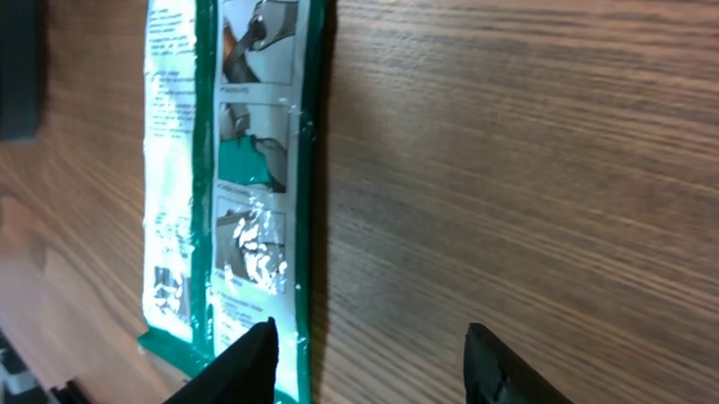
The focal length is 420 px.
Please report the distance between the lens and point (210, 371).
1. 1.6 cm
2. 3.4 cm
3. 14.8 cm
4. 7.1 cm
4.
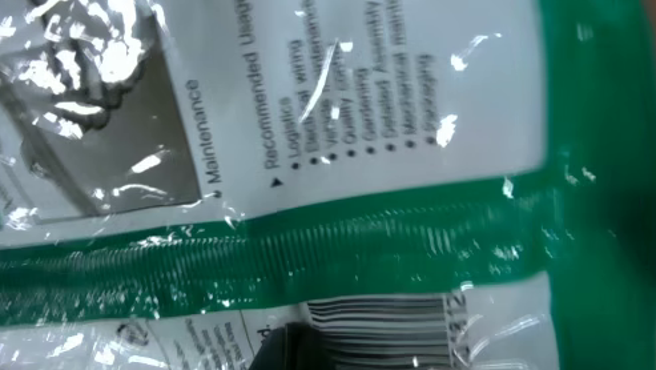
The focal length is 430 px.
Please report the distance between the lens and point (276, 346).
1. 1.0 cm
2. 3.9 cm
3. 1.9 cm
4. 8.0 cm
4.
